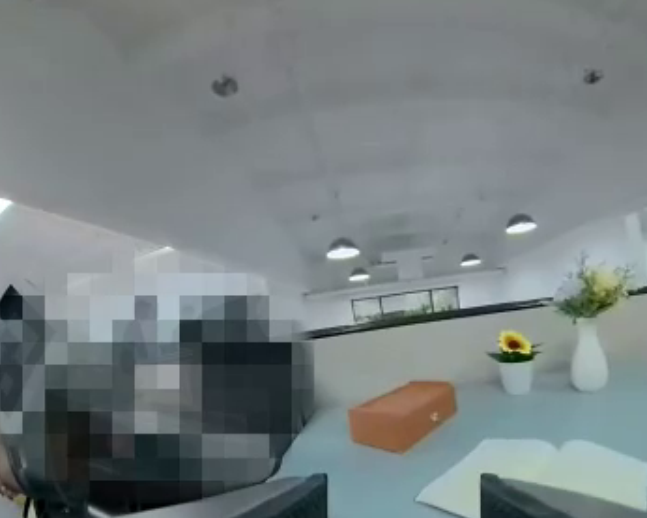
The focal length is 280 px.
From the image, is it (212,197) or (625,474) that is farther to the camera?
(212,197)

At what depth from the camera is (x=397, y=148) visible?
3.889 metres

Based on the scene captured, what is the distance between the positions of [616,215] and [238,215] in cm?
552.4

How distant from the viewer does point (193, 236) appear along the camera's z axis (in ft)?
12.371

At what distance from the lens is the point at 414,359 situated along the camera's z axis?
2.749ft

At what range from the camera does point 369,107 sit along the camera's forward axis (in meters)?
3.248

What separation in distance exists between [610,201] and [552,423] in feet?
14.936

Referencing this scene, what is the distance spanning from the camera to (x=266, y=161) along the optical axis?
13.103 ft

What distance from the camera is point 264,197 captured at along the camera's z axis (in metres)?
4.568

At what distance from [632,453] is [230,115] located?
3786 millimetres

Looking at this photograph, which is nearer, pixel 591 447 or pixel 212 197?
pixel 591 447

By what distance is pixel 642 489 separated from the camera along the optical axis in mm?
116

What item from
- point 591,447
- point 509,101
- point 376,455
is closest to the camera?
point 591,447

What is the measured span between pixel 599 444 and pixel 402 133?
12.965ft

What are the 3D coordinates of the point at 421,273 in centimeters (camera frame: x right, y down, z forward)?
(204.0, 26.1, 574.2)

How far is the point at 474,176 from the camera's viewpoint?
14.078 feet

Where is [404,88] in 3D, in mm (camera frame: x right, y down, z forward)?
(785, -1925, 2988)

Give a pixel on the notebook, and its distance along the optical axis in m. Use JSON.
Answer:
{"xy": [541, 475], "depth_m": 0.225}
